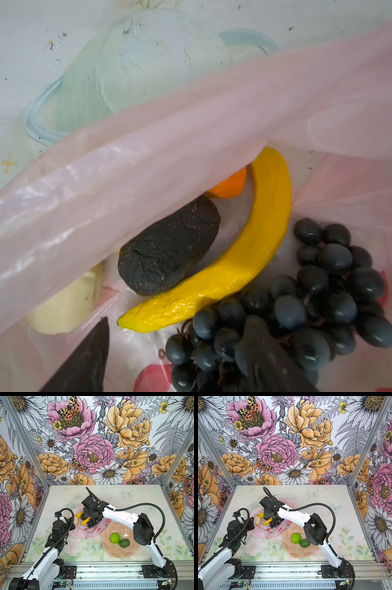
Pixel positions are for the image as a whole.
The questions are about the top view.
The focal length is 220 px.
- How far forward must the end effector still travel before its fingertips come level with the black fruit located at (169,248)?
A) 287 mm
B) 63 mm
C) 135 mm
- B
